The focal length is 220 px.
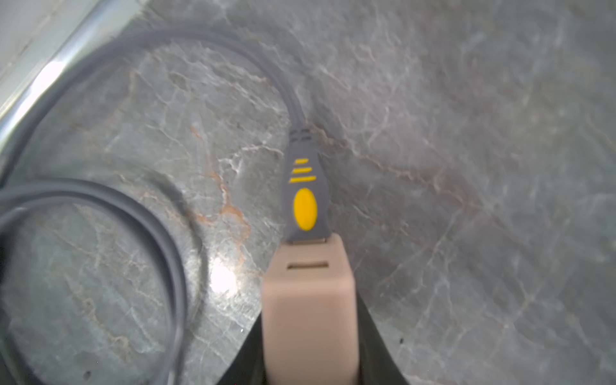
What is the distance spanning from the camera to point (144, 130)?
93mm

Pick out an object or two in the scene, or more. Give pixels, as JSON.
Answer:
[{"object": "beige charger block", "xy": [308, 293]}]

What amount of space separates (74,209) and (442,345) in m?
0.175

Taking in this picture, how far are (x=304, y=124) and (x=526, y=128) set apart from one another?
0.089 meters

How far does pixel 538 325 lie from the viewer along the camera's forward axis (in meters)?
0.093

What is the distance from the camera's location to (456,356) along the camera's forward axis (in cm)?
9.6

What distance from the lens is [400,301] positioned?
0.309 ft

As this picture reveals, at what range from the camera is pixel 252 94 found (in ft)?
0.293

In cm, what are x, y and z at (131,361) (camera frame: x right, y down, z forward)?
(-8.6, 7.8, 10.3)

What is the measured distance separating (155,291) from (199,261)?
0.025m

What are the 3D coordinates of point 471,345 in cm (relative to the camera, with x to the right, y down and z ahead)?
(7.1, 6.6, 9.5)

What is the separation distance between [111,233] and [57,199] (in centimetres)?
2.8

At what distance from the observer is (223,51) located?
0.088m

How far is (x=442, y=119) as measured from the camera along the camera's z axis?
0.285 feet

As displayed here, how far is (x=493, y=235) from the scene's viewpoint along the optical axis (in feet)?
0.296
